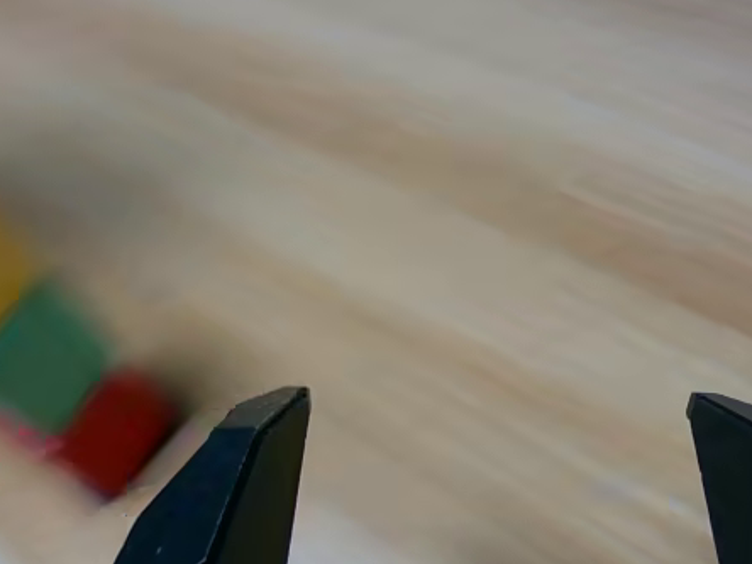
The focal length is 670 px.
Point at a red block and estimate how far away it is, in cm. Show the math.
Location: (126, 419)
Edge pixels: (79, 479), (154, 384)
Size in the image = sqrt((154 - 79)^2 + (479 - 384)^2) = 121 px
Real size: about 4.1 cm
Depth = focal length * real size / size in the image = 670 * 4.1 / 121 = 22.7 cm
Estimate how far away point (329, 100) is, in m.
0.36
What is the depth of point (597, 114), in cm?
31.7
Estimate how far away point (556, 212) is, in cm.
28.7
